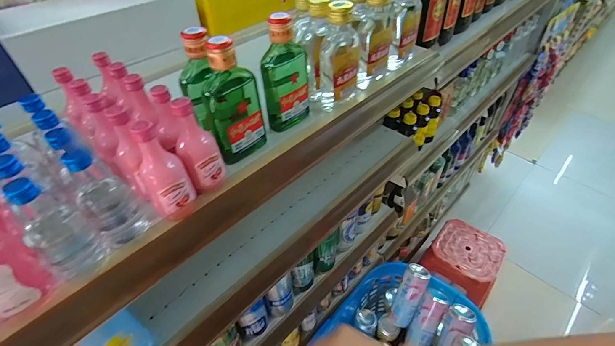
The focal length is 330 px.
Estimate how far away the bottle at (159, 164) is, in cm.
29.8
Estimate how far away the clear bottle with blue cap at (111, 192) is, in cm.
28.4
